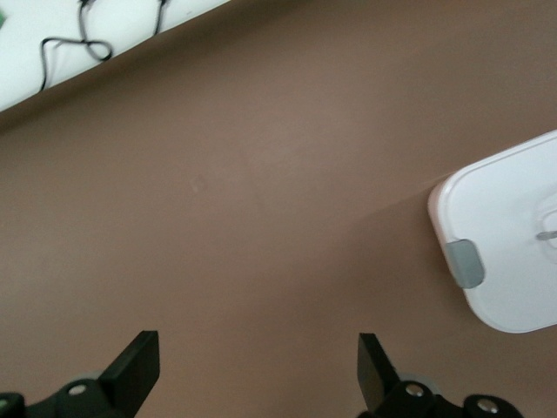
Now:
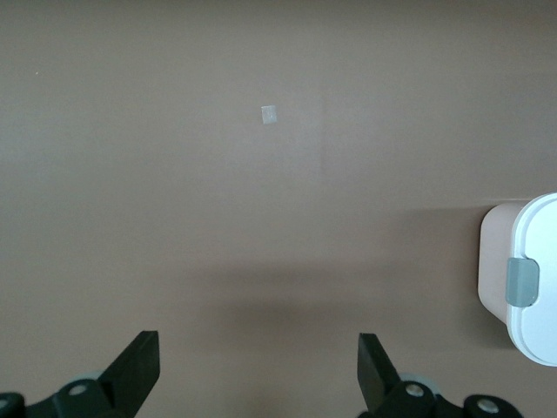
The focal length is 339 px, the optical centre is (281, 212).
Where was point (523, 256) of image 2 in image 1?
[455, 239]
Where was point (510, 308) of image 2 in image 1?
[464, 291]
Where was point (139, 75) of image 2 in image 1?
[84, 191]
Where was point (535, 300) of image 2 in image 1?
[483, 276]
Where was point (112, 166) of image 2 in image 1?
[91, 273]
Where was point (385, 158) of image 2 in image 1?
[314, 182]
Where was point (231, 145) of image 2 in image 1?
[178, 221]
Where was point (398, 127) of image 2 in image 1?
[314, 151]
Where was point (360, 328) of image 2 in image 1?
[353, 342]
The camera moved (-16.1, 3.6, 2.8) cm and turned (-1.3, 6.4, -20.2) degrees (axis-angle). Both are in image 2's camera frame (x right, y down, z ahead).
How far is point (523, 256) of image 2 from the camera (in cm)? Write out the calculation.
In image 1: (455, 239)
Lens distortion: small
With the camera's turn undone = (455, 239) rotated by (1.3, -6.4, 20.2) degrees = (392, 279)
Parallax in x = 392 - 523 = -131 px
Pixels from centre = 392 - 281 = 111 px
Depth = (focal length × move right - pixels from centre × move ahead) / parallax = (339 × (-16.1) - 111 × 2.8) / (-131) = (-5457.9 - 310.8) / (-131) = -5768.7 / (-131) = 44.0 cm
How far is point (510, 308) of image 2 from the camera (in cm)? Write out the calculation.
In image 1: (464, 291)
Lens distortion: small
With the camera's turn undone = (464, 291) rotated by (1.3, -6.4, 20.2) degrees = (383, 328)
Parallax in x = 383 - 510 = -127 px
Pixels from centre = 383 - 281 = 102 px
Depth = (focal length × move right - pixels from centre × move ahead) / parallax = (339 × (-16.1) - 102 × 2.8) / (-127) = (-5457.9 - 285.6) / (-127) = -5743.5 / (-127) = 45.2 cm
